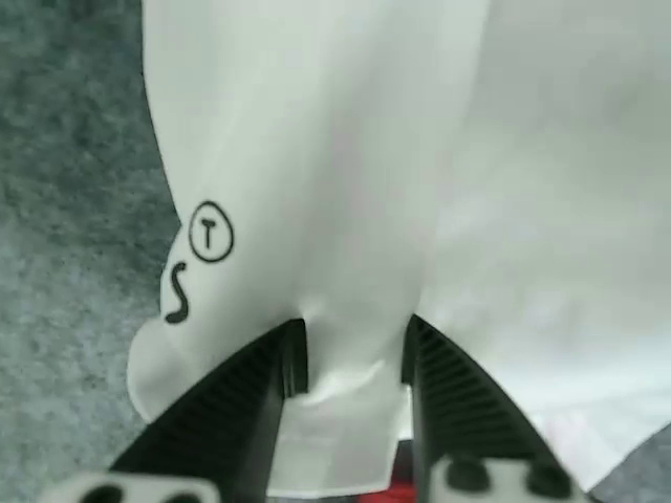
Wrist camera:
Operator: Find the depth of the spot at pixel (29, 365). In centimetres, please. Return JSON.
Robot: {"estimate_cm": 12.4}
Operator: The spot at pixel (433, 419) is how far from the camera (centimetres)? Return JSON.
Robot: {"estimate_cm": 9.0}
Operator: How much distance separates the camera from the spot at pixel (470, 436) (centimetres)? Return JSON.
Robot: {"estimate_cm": 8.5}
